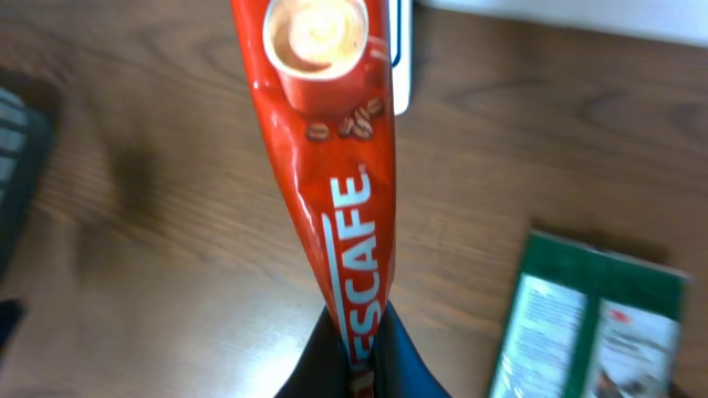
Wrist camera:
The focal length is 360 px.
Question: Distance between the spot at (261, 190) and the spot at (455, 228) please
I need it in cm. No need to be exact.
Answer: 22 centimetres

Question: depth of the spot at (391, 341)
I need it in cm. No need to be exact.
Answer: 7 centimetres

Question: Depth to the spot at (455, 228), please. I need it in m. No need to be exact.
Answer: 0.39 metres

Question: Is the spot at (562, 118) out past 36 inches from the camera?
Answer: no

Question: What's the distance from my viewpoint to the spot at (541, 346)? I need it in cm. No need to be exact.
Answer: 33 centimetres

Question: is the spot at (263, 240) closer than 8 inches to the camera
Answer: no

